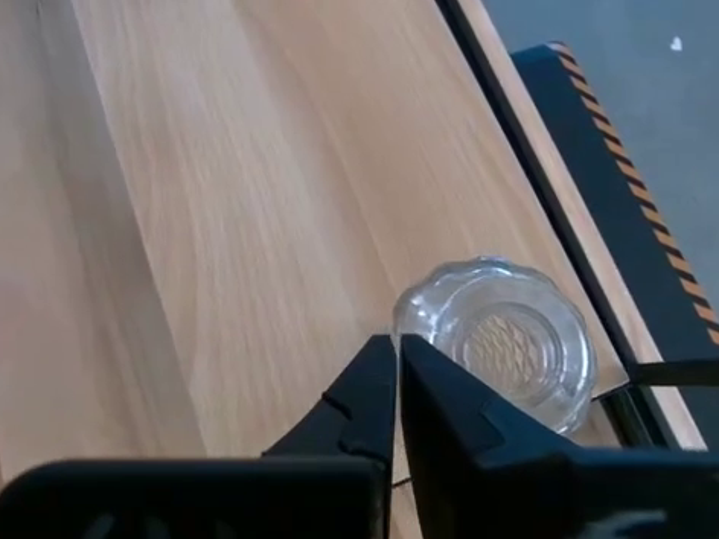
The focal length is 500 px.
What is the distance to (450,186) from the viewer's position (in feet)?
0.837

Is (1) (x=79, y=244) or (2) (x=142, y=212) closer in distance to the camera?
(2) (x=142, y=212)

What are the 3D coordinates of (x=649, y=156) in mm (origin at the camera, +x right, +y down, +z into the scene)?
(750, -294, 1279)

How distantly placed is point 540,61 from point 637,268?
1.966ft

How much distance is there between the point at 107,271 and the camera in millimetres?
285

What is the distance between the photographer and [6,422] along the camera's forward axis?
26.2 cm

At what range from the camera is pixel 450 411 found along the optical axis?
69 mm

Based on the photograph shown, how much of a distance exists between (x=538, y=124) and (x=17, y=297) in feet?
1.079

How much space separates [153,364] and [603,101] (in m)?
1.391

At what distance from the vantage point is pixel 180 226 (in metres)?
0.246

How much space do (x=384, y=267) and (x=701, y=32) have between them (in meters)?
1.622

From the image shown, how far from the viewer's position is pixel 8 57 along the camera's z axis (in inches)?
12.52

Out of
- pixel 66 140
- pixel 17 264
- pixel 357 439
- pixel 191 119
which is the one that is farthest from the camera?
pixel 66 140

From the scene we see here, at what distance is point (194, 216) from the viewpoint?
9.76 inches

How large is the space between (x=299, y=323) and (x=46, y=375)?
153 millimetres

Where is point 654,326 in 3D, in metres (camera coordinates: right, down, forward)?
(0.682, 0.132, 1.147)

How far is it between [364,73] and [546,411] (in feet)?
0.678

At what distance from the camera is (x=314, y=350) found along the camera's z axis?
233mm

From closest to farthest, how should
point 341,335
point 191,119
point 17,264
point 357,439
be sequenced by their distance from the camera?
point 357,439, point 341,335, point 191,119, point 17,264

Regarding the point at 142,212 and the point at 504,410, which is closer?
the point at 504,410

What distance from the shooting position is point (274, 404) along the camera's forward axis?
22.6cm

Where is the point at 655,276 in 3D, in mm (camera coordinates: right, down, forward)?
(706, 16, 1181)

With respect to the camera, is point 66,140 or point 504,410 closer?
point 504,410
